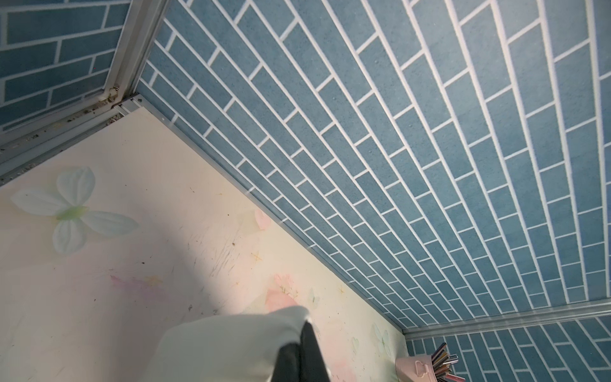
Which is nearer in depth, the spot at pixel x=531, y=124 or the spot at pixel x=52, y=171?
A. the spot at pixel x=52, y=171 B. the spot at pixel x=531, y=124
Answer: A
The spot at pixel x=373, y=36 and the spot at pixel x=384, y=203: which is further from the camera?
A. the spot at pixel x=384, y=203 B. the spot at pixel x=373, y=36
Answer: A
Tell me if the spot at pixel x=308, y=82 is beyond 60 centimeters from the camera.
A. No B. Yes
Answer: A
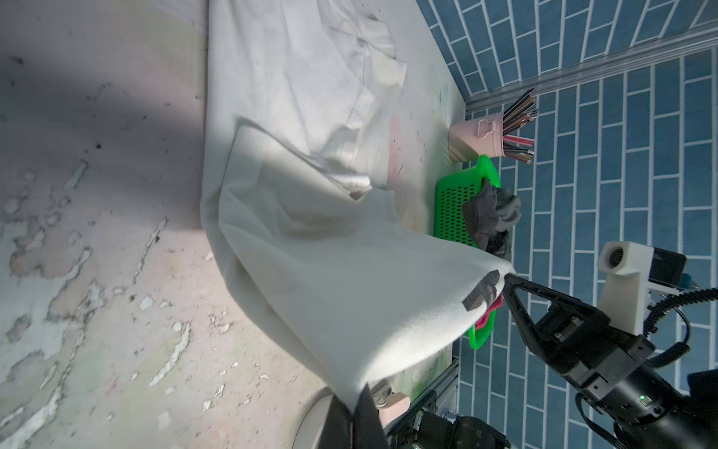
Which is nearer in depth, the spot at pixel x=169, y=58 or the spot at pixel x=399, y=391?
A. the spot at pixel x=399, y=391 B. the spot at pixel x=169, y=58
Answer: B
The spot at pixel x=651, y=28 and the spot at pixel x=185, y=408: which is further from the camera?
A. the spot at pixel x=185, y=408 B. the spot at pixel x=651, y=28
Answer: B
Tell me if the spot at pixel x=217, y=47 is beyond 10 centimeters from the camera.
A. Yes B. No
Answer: A
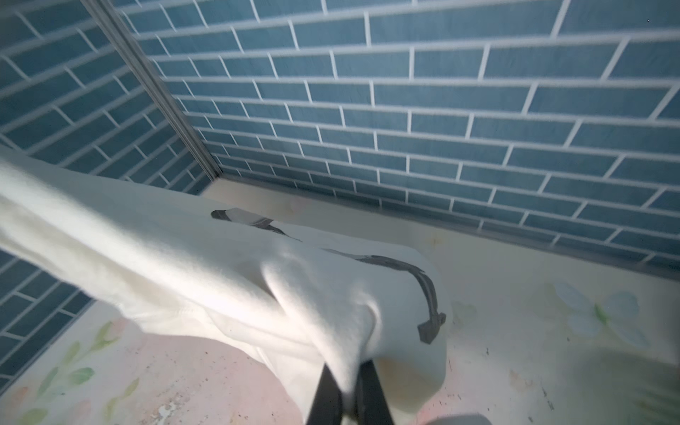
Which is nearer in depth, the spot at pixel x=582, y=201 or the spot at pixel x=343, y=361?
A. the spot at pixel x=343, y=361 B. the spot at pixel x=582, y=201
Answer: A
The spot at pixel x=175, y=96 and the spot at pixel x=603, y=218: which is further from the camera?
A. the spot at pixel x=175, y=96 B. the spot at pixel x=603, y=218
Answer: A
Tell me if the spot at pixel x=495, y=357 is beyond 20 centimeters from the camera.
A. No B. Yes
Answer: B
